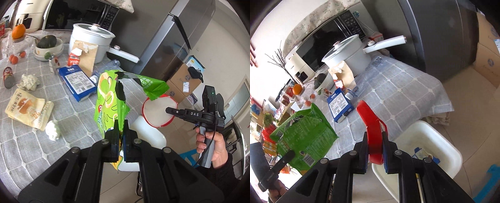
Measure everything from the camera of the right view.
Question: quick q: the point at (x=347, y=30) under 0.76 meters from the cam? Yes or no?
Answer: yes

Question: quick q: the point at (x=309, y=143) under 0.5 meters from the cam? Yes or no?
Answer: yes

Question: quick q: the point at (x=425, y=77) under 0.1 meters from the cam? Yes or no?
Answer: no

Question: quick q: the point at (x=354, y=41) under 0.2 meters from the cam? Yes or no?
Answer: no

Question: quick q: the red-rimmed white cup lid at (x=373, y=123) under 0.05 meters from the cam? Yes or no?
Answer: no

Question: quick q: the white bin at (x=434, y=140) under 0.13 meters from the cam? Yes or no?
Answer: no

